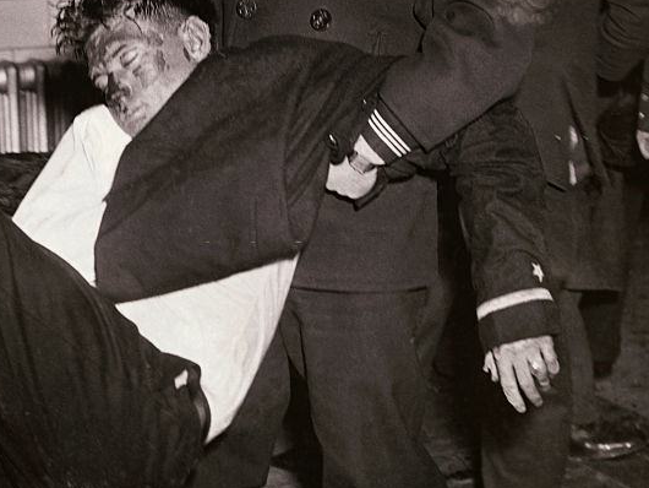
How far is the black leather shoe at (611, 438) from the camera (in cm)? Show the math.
Edges: (571, 441), (643, 441)
Real span across the line of sight ≈ 21.3 cm
Span in the image = 643 - 571 = 72 px
Focal length ≈ 1380 px
Depth = focal length × real span / span in the image = 1380 × 21.3 / 72 = 408.2 cm
